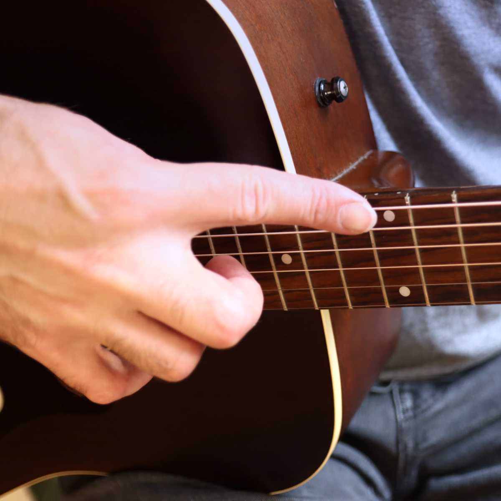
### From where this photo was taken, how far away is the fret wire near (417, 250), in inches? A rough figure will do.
17 inches.

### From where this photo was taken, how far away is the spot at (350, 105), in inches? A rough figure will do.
20 inches.

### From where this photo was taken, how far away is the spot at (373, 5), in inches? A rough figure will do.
21 inches.

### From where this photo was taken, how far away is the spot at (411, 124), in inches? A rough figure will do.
21 inches.

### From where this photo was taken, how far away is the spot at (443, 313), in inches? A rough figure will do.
22 inches.

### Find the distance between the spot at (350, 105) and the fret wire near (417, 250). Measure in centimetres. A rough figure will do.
13 centimetres.

